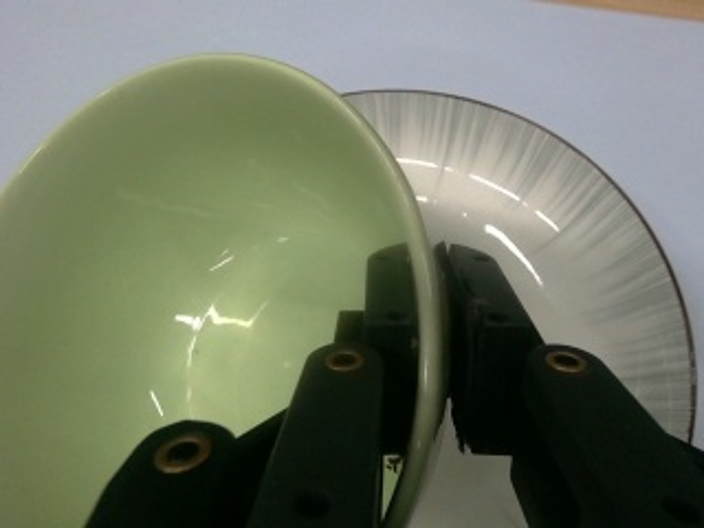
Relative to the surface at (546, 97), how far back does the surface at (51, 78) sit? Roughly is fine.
62 millimeters

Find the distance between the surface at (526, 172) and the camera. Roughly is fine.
169 millimeters

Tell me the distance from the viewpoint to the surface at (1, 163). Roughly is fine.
246 millimeters

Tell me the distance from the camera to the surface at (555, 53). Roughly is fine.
223 millimeters

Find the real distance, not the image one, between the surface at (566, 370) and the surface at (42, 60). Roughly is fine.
327 millimeters

